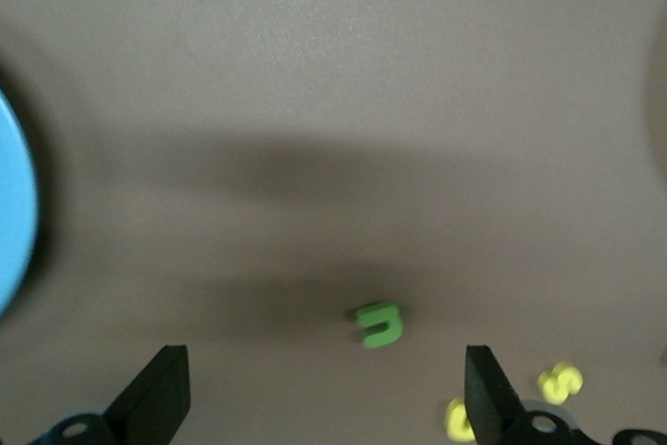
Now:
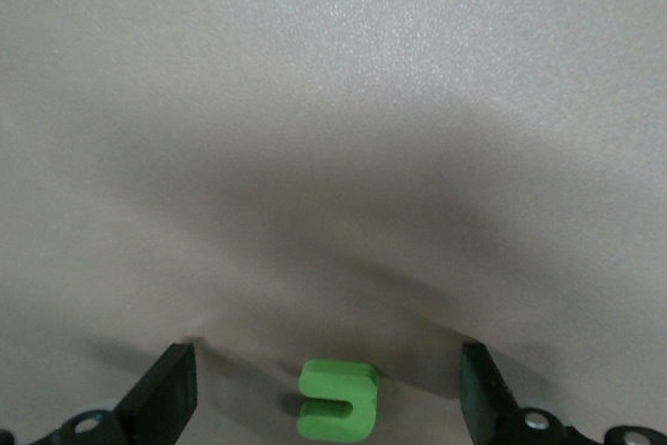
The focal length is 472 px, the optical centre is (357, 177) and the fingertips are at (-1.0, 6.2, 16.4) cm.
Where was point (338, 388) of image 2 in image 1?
[378, 317]
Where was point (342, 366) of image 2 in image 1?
[379, 306]
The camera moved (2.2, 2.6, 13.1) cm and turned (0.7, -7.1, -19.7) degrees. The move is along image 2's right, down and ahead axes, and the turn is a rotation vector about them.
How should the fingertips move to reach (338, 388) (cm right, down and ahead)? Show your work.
Same point in image 1: (378, 317)
Lens distortion: small
Corrected for the turn = (378, 317) rotated by (-0.7, 7.1, 19.7) degrees = (386, 333)
Parallax in y = 333 - 388 = -55 px
Pixels from centre = 333 - 177 = 156 px
Depth = (focal length * move down - pixels from centre * move ahead) / parallax = (472 * 2.6 - 156 * 13.1) / (-55) = (1227.2 - 2043.6) / (-55) = -816.4 / (-55) = 14.8 cm
Right of the camera = (x - centre x) * depth / focal length = (338 - 357) * 14.8 / 472 = -0.6 cm
Down from the camera = (y - centre y) * depth / focal length = (388 - 177) * 14.8 / 472 = 6.6 cm
Offset = (right, down, depth) - fingertips = (-0.6, 6.6, 14.8) - (-1.0, 6.2, 16.4) = (0.4, 0.4, -1.6) cm
Between the fingers? yes
